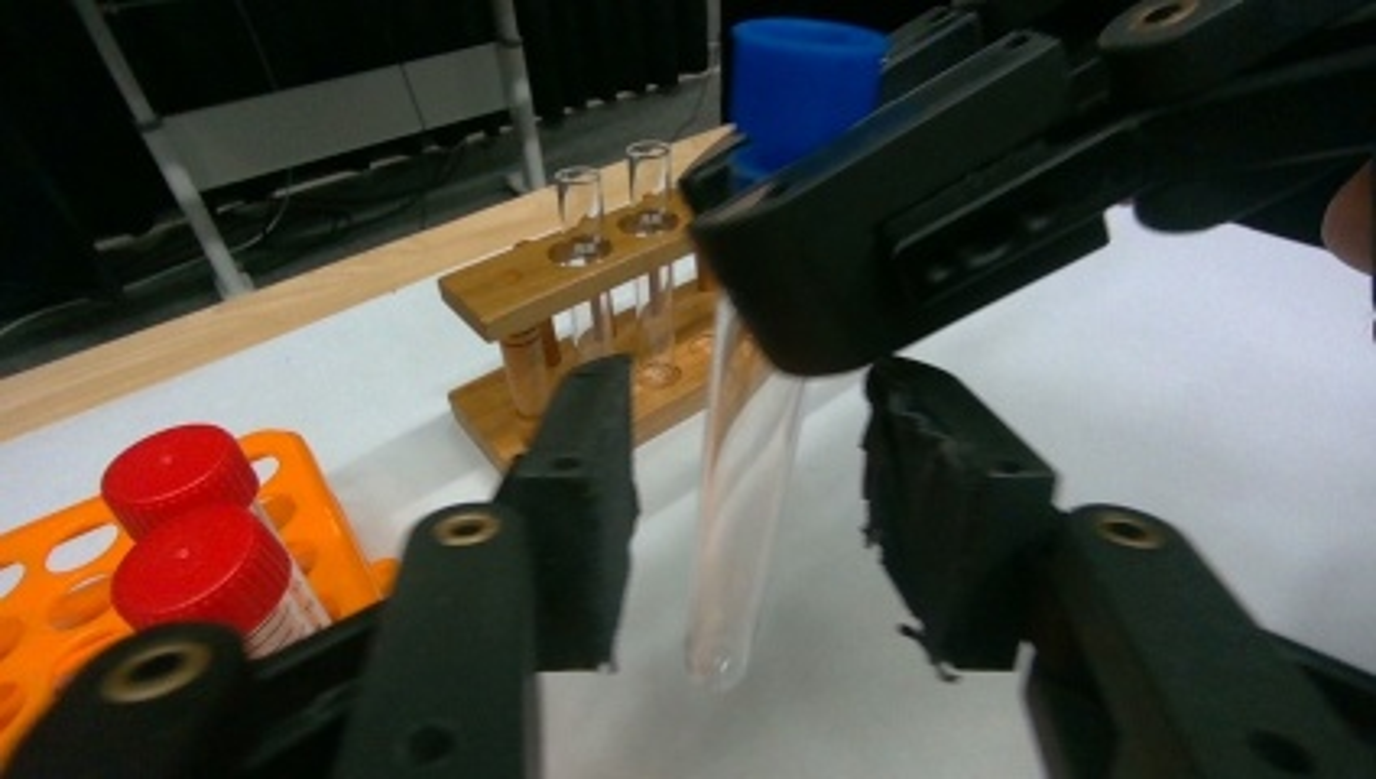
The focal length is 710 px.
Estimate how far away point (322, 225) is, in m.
1.841
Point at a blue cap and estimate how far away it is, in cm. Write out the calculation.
Position in the image: (809, 63)
Edge pixels: (731, 95), (874, 102)
Span in pixels = √((874 − 731)² + (102 − 95)²) = 143 px
Physical span ≈ 1.5 cm
Distance = focal length × physical span / span in pixels = 710 × 1.5 / 143 = 7.4 cm
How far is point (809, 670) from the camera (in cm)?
21.5
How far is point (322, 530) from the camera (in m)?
0.201
